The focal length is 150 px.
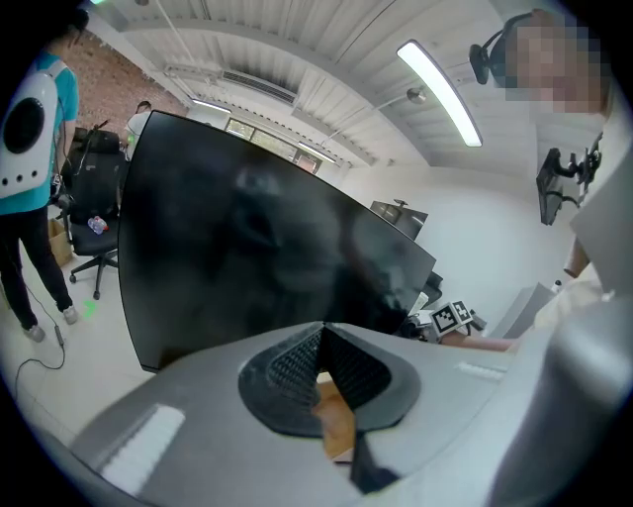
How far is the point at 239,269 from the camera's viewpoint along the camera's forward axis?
0.524 ft

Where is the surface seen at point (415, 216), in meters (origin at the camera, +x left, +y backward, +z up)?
(-1.332, -1.824, 0.491)

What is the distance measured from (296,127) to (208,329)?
16.691 feet

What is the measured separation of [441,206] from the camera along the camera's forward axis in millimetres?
1866

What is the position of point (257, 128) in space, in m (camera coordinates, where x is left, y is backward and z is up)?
(2.011, -3.869, 4.057)

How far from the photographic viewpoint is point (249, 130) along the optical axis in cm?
383.7

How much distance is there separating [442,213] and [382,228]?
2433mm

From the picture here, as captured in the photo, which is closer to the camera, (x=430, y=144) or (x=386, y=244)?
(x=386, y=244)

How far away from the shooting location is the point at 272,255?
171 millimetres

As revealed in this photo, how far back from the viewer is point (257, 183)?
14.1cm

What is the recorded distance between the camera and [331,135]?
2.856 meters

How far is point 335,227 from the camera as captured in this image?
0.196 metres

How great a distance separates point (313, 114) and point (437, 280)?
154.61 inches

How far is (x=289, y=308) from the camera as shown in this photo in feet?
0.666

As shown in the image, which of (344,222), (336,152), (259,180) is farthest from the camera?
(336,152)

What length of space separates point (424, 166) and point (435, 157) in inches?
10.84

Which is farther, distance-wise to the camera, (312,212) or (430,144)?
(430,144)

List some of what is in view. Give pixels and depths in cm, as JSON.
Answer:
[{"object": "screen", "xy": [246, 249], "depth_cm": 15.7}]
